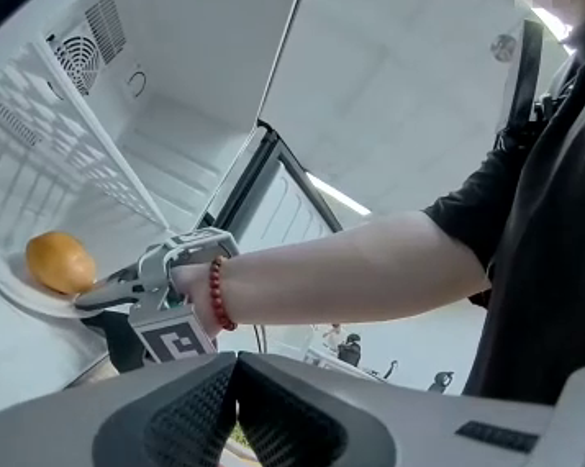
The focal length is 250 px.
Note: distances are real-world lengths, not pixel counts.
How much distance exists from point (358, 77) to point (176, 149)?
10.260 ft

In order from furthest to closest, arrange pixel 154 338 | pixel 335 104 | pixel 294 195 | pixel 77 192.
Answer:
pixel 335 104 → pixel 294 195 → pixel 77 192 → pixel 154 338

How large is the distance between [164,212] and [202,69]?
0.233m

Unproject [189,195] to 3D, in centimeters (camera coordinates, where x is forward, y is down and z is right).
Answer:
(37.7, -6.3, -16.7)

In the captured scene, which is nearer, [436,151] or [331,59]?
[331,59]

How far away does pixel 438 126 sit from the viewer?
9.661 feet

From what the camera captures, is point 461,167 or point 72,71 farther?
point 461,167

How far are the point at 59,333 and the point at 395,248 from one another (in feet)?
1.116

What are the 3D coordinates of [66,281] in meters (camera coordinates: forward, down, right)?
(0.203, 0.057, -0.250)

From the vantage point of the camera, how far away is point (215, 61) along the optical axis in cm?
29.2

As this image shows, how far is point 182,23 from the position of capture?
0.235 meters

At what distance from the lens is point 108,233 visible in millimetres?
319

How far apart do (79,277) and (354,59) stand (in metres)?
3.273

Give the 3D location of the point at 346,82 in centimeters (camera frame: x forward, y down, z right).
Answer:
(287.9, -187.1, 74.5)

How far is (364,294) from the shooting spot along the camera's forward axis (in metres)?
0.218

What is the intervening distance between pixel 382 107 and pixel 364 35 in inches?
38.04

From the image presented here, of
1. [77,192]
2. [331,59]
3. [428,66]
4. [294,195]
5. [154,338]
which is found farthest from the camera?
[331,59]

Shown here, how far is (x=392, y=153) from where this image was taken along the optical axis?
3654mm

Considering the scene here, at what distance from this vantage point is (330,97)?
124.42 inches

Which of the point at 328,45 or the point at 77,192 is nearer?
the point at 77,192

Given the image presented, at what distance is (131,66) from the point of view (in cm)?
28.5

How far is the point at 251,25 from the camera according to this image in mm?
234

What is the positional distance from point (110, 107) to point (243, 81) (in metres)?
0.212
